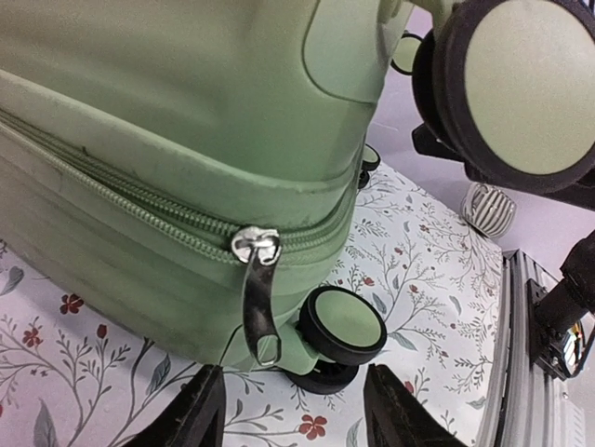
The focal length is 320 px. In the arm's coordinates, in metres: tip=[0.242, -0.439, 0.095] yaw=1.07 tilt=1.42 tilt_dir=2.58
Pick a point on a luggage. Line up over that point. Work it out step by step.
Luggage: at (182, 137)
Where the gripper would land: (236, 441)
Error right in the picture ≈ -0.054 m
Error up in the picture ≈ 0.032 m
Picture right, in the arm's axes = (cos(yaw), sin(yaw)) = (cos(1.07), sin(1.07)) = (0.480, 0.877)
Picture up, in the arm's axes = (-sin(yaw), cos(yaw)) = (-0.877, 0.480)
Move = error right * picture right + error up * picture up = -0.054 * (0.480, 0.877) + 0.032 * (-0.877, 0.480) = (-0.054, -0.032) m
Goal = tip + move = (0.242, -0.439) + (-0.054, -0.032) = (0.188, -0.471) m
Distance to move = sqrt((-0.054)^2 + (-0.032)^2) = 0.063 m
Already lined up (within 0.02 m)? 0.063 >= 0.02, so no
